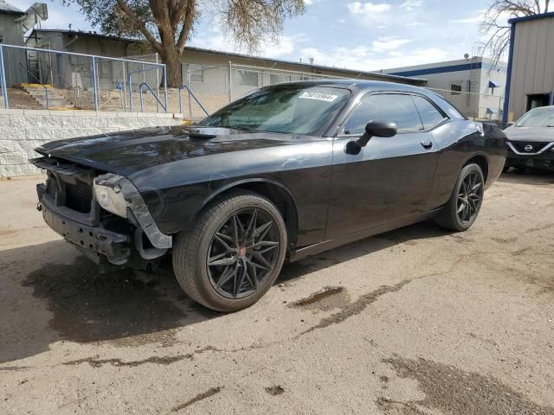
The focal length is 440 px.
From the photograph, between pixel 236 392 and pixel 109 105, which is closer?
pixel 236 392

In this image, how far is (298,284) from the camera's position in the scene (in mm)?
3447

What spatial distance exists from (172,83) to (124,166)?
1768 centimetres

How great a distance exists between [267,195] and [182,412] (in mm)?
1497

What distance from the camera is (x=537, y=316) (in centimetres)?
298

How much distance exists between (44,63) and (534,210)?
1882cm

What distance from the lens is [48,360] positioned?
238 cm

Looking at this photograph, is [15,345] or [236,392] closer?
[236,392]

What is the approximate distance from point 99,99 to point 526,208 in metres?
9.97

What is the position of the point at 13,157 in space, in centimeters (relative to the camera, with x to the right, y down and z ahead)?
(-479, -90, 802)

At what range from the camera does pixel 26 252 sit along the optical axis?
4.03m

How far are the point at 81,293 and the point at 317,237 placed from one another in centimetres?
176

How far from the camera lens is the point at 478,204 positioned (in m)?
5.03

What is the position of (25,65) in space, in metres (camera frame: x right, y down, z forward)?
(-10.38, -5.88, 18.23)

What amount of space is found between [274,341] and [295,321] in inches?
11.6

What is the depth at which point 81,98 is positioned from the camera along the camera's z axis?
602 inches

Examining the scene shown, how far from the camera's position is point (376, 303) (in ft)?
10.3

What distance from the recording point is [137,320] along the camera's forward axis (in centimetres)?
283

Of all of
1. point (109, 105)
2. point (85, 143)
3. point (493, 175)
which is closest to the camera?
point (85, 143)

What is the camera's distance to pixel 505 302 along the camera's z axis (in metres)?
3.18

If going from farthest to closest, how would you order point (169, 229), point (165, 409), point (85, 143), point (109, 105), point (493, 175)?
point (109, 105) > point (493, 175) > point (85, 143) > point (169, 229) > point (165, 409)

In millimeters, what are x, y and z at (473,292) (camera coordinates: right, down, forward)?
(1487, 644, 3336)
